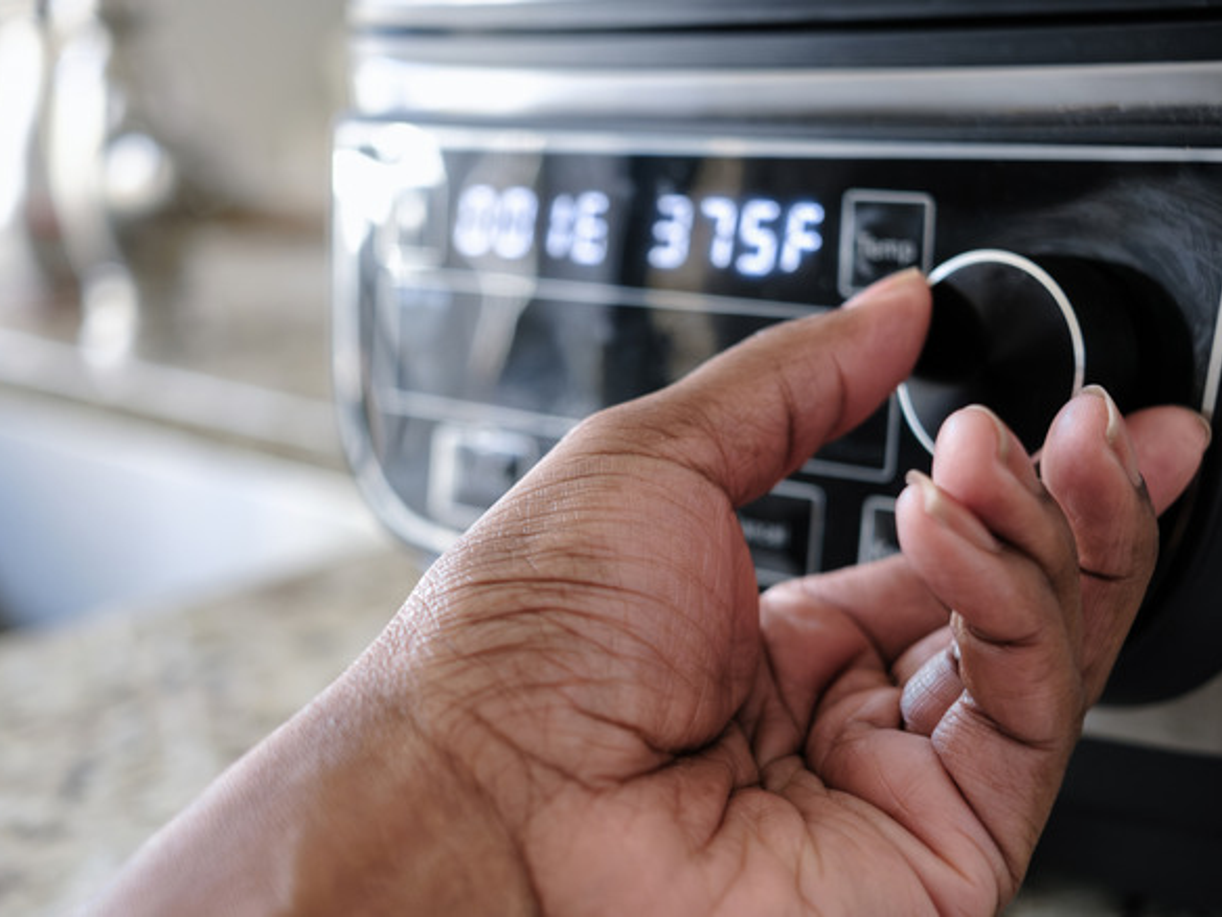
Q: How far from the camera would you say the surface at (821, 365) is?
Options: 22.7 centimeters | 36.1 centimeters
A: 36.1 centimeters
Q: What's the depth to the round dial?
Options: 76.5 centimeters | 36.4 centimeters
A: 36.4 centimeters
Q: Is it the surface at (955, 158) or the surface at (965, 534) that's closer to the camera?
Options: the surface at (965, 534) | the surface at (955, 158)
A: the surface at (965, 534)
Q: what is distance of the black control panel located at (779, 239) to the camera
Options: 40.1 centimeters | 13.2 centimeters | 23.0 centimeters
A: 40.1 centimeters
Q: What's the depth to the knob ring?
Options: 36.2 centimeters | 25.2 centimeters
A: 36.2 centimeters
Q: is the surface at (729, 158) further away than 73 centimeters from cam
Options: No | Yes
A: No
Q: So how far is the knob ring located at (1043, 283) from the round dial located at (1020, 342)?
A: 1.1 centimeters
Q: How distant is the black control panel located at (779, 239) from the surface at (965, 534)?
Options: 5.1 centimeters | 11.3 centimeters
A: 11.3 centimeters
